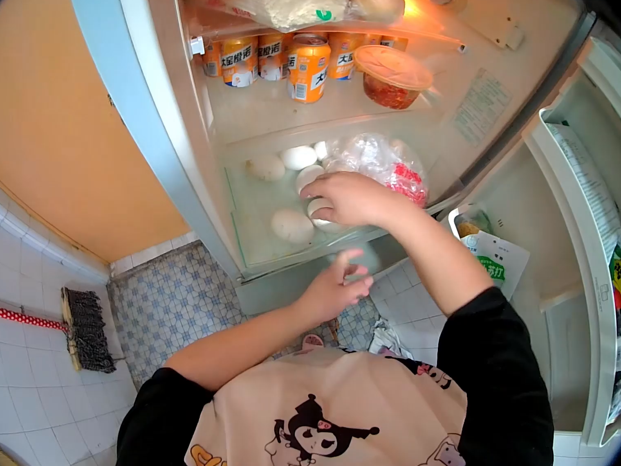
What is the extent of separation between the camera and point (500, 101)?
30.2 centimetres

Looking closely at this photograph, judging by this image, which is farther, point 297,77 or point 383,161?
point 383,161

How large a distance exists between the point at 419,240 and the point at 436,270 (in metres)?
0.04

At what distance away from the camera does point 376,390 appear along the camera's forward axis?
0.758 feet

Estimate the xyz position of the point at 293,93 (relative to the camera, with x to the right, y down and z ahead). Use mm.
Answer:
(-26, -230, 371)

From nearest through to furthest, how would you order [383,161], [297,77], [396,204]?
1. [396,204]
2. [297,77]
3. [383,161]

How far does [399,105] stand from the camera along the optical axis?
0.40 meters

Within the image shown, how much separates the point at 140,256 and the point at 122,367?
2.338ft

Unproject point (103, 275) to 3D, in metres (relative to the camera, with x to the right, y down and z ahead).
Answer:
(-1.301, 0.267, 1.181)

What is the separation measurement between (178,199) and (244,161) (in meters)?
0.32

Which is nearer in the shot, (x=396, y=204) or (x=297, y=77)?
(x=396, y=204)

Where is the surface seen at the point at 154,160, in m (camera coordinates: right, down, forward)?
(-0.108, -0.051, 0.147)

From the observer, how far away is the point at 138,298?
1277 mm

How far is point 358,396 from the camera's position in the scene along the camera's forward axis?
0.23 m

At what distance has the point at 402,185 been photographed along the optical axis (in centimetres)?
46.8

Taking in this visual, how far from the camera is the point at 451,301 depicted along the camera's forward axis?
279mm

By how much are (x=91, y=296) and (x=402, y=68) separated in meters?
1.61

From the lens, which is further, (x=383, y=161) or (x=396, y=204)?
(x=383, y=161)

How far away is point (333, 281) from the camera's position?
0.33m

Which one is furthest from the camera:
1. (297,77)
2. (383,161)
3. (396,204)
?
(383,161)

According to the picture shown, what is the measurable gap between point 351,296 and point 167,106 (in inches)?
11.89

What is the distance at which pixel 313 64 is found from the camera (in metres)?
0.32

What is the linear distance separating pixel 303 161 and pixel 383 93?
0.701ft
